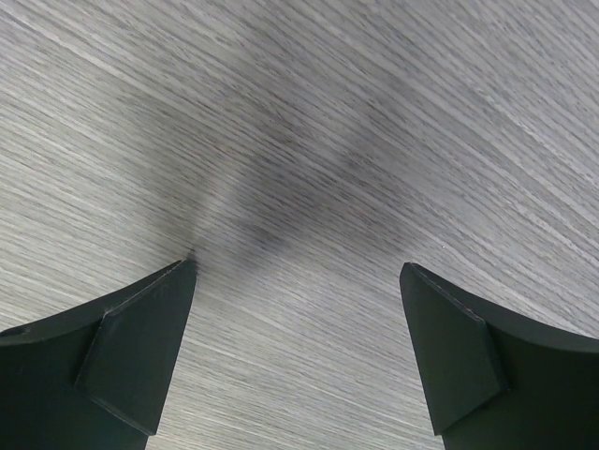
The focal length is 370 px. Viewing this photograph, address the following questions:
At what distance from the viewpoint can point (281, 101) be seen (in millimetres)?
130

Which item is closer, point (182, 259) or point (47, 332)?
point (47, 332)

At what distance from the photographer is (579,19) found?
129 mm

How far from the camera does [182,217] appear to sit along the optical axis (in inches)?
5.66

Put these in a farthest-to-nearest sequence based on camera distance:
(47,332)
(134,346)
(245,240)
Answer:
(245,240) → (134,346) → (47,332)

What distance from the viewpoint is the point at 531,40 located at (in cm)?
13.0

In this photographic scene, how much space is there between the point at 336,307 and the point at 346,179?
6.2cm

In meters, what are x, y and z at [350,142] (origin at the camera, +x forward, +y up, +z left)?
(0.139, 0.031, -0.019)

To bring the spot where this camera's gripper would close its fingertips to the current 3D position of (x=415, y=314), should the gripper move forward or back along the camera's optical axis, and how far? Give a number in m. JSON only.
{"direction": "back", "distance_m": 0.018}

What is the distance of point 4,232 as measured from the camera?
0.138 m

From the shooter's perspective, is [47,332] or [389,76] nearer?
[47,332]

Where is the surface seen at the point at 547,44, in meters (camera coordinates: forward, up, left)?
(0.132, 0.065, -0.090)

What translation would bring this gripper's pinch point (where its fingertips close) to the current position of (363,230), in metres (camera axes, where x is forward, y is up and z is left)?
(0.006, 0.016, -0.029)

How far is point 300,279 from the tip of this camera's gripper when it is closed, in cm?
1.4

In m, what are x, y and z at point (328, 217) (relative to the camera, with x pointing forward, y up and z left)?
(0.151, 0.003, -0.011)

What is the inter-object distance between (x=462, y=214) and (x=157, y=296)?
125mm

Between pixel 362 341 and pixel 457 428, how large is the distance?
8.6 centimetres

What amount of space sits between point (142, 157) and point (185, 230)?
0.032 metres

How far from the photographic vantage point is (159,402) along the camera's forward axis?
117mm

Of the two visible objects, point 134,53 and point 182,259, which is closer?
point 134,53

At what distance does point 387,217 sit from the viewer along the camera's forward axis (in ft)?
0.505

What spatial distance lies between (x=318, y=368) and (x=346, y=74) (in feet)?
0.454

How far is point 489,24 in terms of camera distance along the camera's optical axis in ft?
0.416

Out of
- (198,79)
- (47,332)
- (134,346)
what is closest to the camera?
(47,332)

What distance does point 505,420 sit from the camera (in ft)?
0.244

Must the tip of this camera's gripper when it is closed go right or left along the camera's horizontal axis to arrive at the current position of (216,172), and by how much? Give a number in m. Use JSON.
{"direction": "left", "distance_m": 0.029}

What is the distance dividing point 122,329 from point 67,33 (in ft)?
0.307
